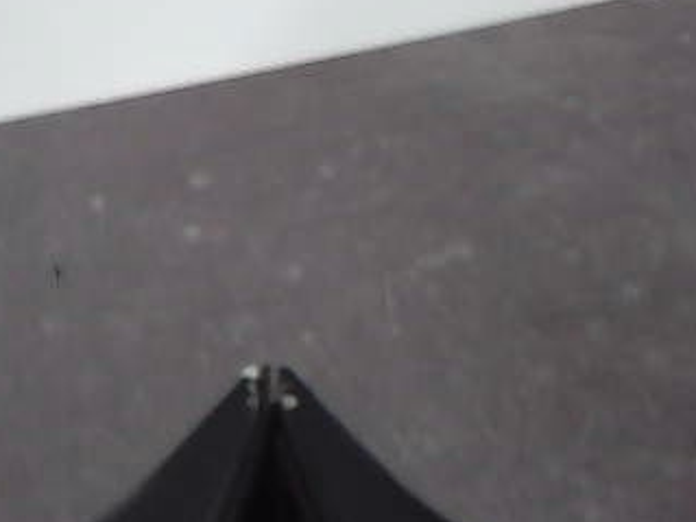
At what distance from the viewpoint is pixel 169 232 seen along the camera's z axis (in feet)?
1.858

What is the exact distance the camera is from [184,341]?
0.465m

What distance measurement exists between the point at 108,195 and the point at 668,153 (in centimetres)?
34.1

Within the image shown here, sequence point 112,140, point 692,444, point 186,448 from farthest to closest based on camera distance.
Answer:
1. point 112,140
2. point 692,444
3. point 186,448

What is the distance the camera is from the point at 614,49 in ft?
2.522

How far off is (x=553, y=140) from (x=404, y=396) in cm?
27.4

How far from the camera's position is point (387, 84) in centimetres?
75.1

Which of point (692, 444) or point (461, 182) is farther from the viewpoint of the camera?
point (461, 182)

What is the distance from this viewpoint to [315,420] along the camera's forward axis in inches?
4.53

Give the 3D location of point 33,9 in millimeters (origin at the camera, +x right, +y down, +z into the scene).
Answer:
(-240, -192, 732)

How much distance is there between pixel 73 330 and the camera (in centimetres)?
48.0

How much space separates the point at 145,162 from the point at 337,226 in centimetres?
17.4

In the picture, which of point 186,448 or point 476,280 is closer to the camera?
point 186,448

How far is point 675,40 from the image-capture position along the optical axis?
77.0 centimetres

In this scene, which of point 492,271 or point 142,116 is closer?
point 492,271

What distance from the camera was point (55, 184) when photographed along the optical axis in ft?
2.107

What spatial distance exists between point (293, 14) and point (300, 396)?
0.709 metres

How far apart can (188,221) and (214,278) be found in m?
0.074

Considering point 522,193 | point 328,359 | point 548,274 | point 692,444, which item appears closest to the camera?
point 692,444

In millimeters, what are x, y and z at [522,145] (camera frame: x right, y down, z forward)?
(109, -73, 628)

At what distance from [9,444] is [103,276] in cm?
13.7

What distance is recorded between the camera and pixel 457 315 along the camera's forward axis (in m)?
0.465

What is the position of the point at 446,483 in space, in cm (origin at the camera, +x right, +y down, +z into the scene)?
(3.5, 8.0, 36.8)
